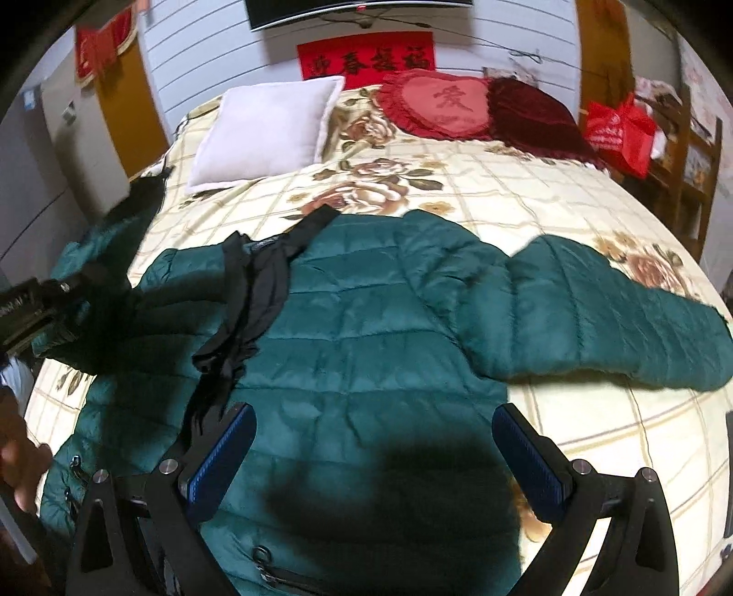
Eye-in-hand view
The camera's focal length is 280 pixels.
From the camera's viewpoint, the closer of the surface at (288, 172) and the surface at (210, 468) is the surface at (210, 468).
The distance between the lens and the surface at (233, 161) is 59.3 cm.
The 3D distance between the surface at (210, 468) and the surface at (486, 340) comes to 16.8 cm.
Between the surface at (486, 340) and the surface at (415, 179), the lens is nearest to the surface at (486, 340).
